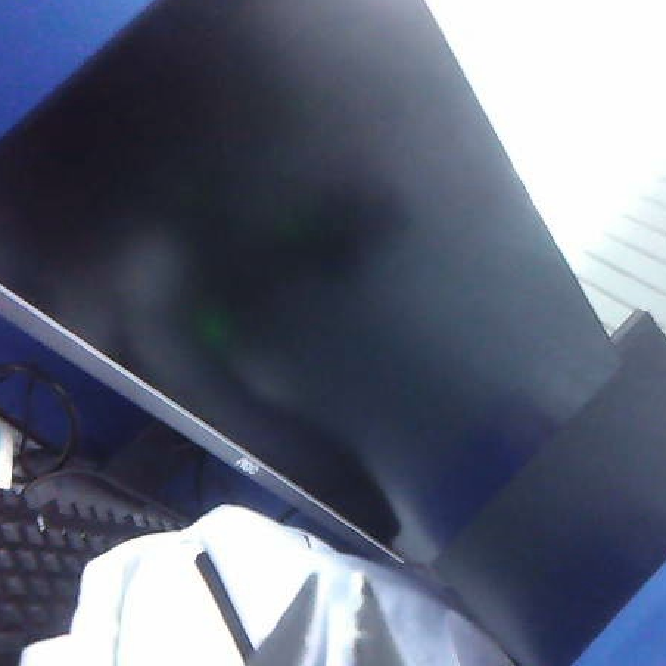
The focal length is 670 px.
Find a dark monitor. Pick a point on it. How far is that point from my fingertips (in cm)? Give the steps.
Where the fingertips would meet: pixel (339, 582), depth: about 9.5 cm
Dark monitor: pixel (268, 205), depth: about 50.2 cm
Ahead = object depth - fingertip depth = 50.2 - 9.5 = 40.7 cm
Right of the fingertips: about -9.3 cm
Down from the fingertips: about -12.0 cm
Distance = sqrt(ahead^2 + right^2 + down^2) = sqrt(40.7^2 + (-9.3)^2 + (-12.0)^2) = 43.4 cm
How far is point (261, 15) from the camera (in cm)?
44.4
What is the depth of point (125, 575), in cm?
41.0
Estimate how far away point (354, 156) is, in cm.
51.8
